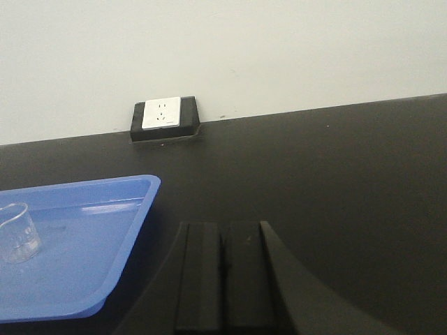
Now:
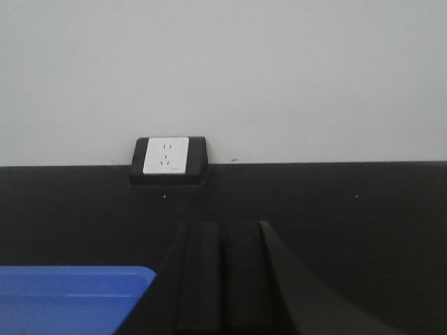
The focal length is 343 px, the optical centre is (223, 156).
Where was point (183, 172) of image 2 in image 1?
[177, 124]
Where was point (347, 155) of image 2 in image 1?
[322, 102]
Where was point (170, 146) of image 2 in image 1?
[164, 105]
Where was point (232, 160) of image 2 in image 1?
[221, 117]
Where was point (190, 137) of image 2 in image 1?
[182, 98]
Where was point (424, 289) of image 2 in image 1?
[381, 169]
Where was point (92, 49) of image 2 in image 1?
[91, 24]
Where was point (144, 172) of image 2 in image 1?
[143, 127]
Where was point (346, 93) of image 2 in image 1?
[314, 43]
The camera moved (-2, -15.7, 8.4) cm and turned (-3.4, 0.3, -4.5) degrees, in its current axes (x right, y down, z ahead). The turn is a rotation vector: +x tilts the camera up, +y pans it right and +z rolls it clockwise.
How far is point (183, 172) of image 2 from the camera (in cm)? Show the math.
Same point in image 1: (177, 124)
Lens distortion: small
Without the rotation = (177, 124) rotated by (3.4, -0.3, 4.5) degrees = (178, 100)
Disparity in y = 100 - 172 = -72 px
Pixels from centre = 100 - 156 = -56 px
Depth = (focal length * move down - pixels from centre * move ahead) / disparity = (343 * (-15.7) - (-56) * 8.4) / (-72) = (-5385.1 - (-470.4)) / (-72) = -4914.7 / (-72) = 68.3 cm
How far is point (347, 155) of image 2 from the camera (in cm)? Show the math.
Same point in image 1: (322, 102)
Lens distortion: small
Without the rotation = (322, 102) rotated by (3.4, -0.3, 4.5) degrees = (326, 89)
Disparity in y = 89 - 155 = -66 px
Pixels from centre = 89 - 156 = -67 px
Depth = (focal length * move down - pixels from centre * move ahead) / disparity = (343 * (-15.7) - (-67) * 8.4) / (-66) = (-5385.1 - (-562.8)) / (-66) = -4822.3 / (-66) = 73.1 cm
